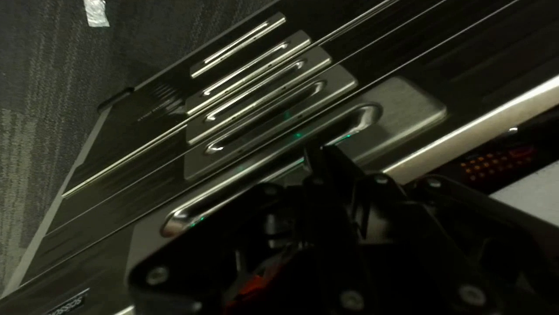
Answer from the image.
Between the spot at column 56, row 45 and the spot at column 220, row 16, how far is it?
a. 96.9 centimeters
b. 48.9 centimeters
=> b.
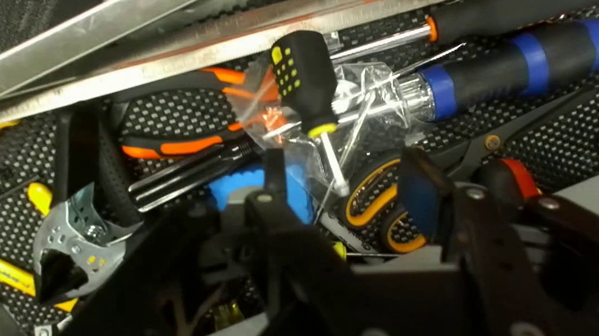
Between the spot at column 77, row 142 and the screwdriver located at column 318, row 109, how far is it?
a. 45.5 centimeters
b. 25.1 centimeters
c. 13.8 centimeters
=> c.
